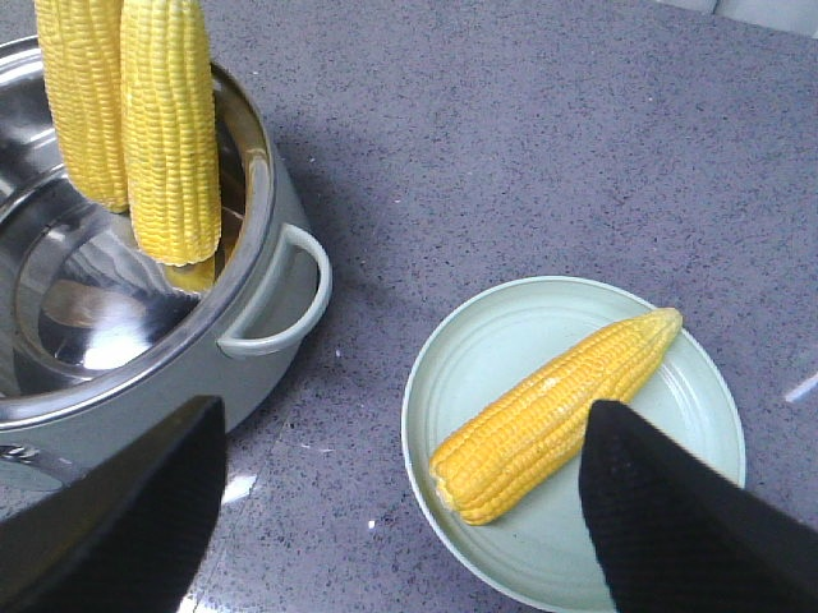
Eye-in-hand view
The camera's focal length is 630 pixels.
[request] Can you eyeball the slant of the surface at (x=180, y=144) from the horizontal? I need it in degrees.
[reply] 66
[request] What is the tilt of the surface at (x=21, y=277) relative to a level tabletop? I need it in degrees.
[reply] 28
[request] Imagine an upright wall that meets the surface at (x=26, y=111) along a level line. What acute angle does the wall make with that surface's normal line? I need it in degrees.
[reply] 73
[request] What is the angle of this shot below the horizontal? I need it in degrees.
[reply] 65
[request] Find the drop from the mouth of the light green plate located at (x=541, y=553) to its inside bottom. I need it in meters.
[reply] 0.021
